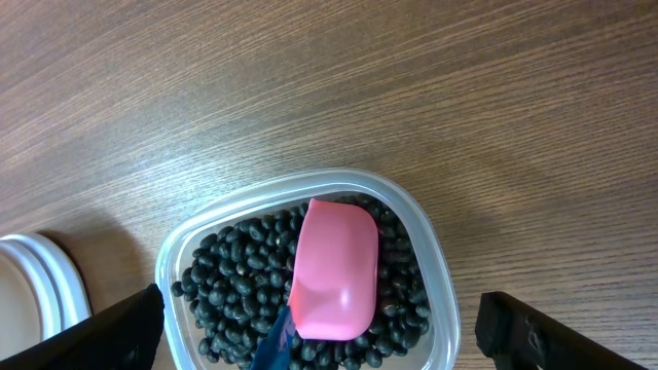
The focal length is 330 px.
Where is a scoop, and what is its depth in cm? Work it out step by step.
Location: (331, 269)
Opposite edges: (327, 339), (345, 204)
Apparent size = sqrt((345 - 327)**2 + (339 - 204)**2) = 136 px
Actual size ~ 6.7 cm
Distance from the camera = focal length * actual size / apparent size = 330 * 6.7 / 136 = 16.3 cm
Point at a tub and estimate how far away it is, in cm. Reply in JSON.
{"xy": [432, 258], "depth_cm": 14.5}
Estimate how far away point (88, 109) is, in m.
0.318
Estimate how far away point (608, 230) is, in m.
0.180
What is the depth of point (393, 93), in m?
0.218
